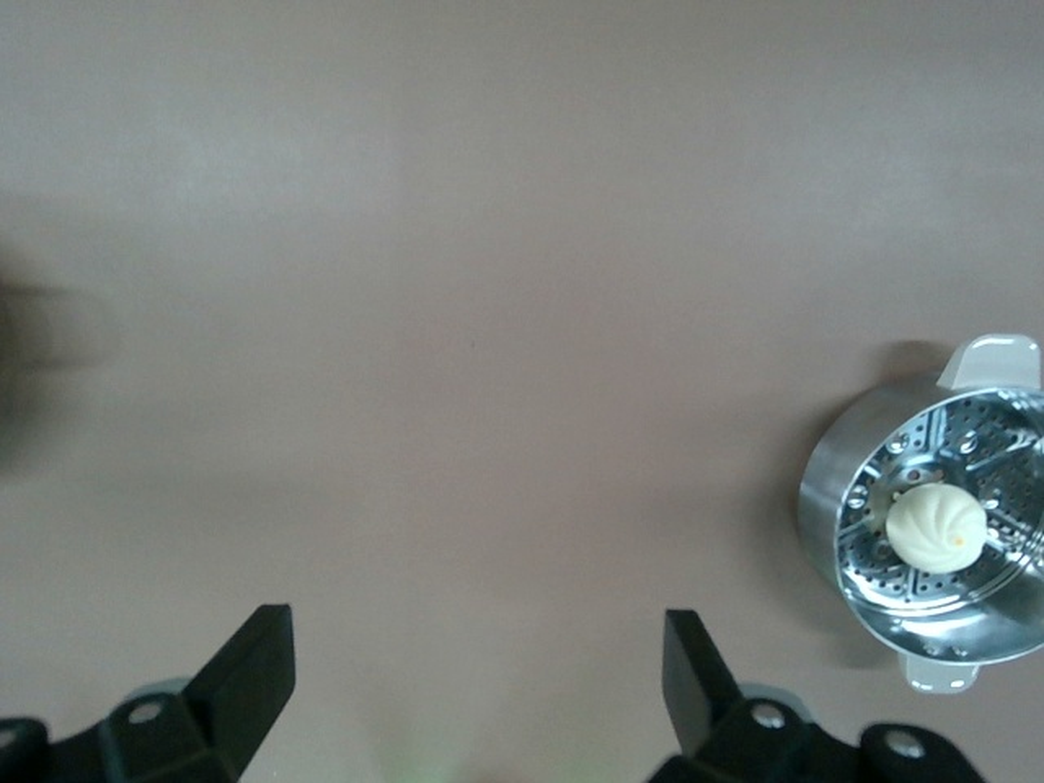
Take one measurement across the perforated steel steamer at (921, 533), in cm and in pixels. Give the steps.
Real span ≈ 27.4 cm
Edge pixels: (921, 377), (921, 689)
Span in pixels = 689 - 377 = 312 px
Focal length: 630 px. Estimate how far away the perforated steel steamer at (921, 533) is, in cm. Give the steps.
Distance from the camera = focal length * real span / span in pixels = 630 * 27.4 / 312 = 55.3 cm
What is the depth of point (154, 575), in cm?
61.1
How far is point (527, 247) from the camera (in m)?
0.539
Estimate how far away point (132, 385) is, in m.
0.571
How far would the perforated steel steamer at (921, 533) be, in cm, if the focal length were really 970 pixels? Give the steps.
Distance from the camera = focal length * real span / span in pixels = 970 * 27.4 / 312 = 85.2 cm
